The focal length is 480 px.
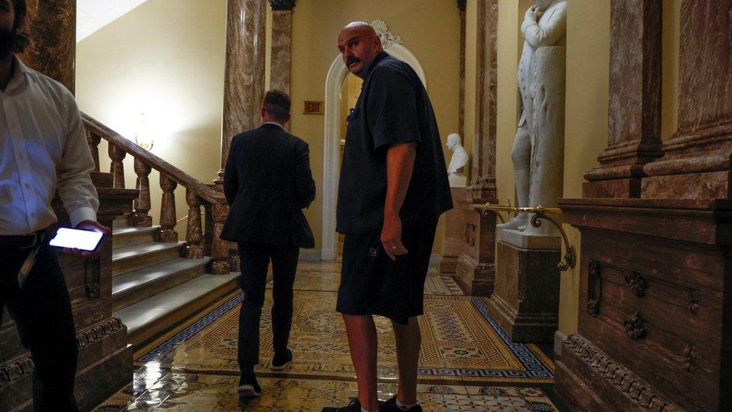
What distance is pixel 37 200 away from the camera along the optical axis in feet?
4.39

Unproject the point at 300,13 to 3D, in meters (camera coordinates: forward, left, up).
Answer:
(8.09, 1.10, 3.23)

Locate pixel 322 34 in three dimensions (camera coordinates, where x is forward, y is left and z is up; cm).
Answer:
(809, 72, 288)

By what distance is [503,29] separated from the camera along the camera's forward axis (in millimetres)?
5012

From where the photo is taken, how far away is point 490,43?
534cm

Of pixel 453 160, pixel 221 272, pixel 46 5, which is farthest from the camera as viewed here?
pixel 453 160

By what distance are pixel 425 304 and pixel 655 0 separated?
11.0 ft

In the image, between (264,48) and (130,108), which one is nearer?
(264,48)

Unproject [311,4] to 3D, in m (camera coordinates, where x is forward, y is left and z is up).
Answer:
(8.09, 0.91, 3.37)

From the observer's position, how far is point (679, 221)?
150cm

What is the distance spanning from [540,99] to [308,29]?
553 centimetres

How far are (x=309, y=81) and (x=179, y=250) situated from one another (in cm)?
398

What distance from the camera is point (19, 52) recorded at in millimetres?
1362

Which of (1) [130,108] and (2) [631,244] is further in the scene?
(1) [130,108]

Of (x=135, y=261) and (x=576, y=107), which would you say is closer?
(x=576, y=107)

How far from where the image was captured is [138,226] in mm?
5262

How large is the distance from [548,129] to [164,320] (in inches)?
124

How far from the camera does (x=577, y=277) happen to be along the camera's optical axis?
2697 mm

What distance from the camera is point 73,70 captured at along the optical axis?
97.1 inches

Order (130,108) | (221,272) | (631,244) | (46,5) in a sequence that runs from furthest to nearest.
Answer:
1. (130,108)
2. (221,272)
3. (46,5)
4. (631,244)

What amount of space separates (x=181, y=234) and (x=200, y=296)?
14.7ft

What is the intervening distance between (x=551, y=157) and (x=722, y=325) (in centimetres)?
235

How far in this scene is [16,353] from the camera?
1912 mm
